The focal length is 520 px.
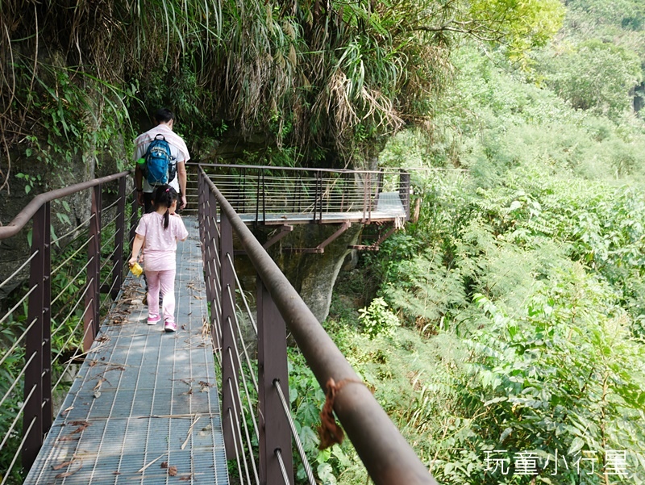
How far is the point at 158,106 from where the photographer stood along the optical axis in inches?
358

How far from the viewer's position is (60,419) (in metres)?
2.62

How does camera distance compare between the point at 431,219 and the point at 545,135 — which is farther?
the point at 545,135

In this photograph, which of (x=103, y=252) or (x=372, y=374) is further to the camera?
(x=372, y=374)

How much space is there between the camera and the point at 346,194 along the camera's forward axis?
462 inches

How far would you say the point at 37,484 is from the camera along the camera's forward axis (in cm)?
209

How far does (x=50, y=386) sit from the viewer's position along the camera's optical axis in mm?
2527

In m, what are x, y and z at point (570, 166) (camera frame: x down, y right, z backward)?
(-2.75, 8.99, -18.86)

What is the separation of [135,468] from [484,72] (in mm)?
25468

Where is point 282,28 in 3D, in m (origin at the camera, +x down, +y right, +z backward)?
(-3.69, -0.69, -8.98)

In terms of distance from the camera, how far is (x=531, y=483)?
4.17 metres

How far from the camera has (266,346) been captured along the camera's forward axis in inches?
49.9

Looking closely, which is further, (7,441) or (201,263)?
(201,263)

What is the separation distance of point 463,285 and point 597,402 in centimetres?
700

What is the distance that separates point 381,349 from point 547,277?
131 inches

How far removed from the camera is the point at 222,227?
9.14 feet

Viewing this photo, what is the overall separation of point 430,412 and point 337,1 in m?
7.43

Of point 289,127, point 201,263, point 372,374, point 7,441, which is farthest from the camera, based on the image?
point 289,127

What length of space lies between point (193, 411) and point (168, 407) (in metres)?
0.15

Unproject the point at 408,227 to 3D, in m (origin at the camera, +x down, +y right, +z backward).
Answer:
(-0.42, 2.35, -14.25)

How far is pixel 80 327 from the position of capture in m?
4.94

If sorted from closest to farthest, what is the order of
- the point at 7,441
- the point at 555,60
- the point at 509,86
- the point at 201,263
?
1. the point at 7,441
2. the point at 201,263
3. the point at 509,86
4. the point at 555,60

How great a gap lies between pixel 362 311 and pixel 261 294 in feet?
39.0
